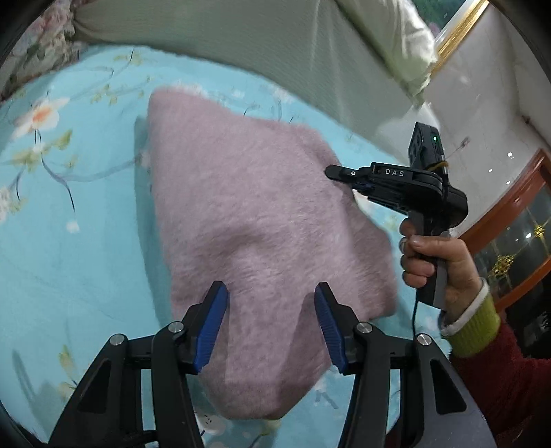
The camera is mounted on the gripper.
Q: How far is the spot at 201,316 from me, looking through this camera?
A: 83 millimetres.
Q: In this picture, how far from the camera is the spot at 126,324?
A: 104 millimetres.
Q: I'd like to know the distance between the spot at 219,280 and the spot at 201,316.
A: 33 millimetres.
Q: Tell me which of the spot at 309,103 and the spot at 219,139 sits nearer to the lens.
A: The spot at 219,139.
